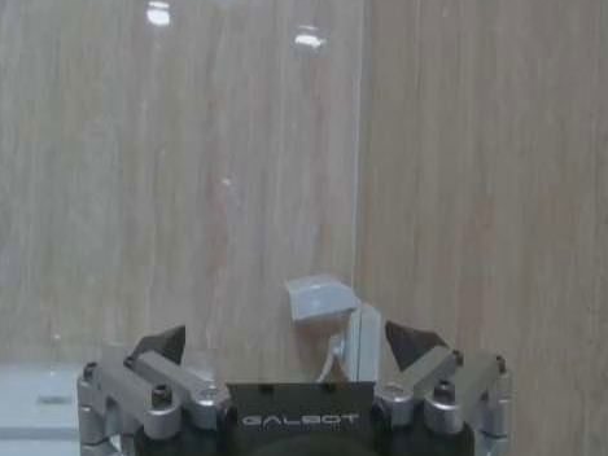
Say the depth of pixel x=285, y=78. Don't use digits.

Eighty-five centimetres

camera-to-pixel x=309, y=365 minus camera-to-pixel x=488, y=333? Don't use digits.

Thirty-seven centimetres

Which one is more distant from the lens: pixel x=446, y=289 or pixel x=43, y=204?

Pixel x=43, y=204

Estimate, in the real 3D scene, the distance from pixel x=488, y=333 to pixel x=285, y=78. Don't use digits.

Fifty-five centimetres

Pixel x=271, y=176 to pixel x=309, y=365, how far? Don't use digits.

Twenty-nine centimetres

Depth check: is pixel x=201, y=412 in front of pixel x=271, y=176 from the camera's point of view? Return a boolean.

True

dist pixel x=201, y=412 to pixel x=446, y=289? Don't use digits.

Forty-eight centimetres

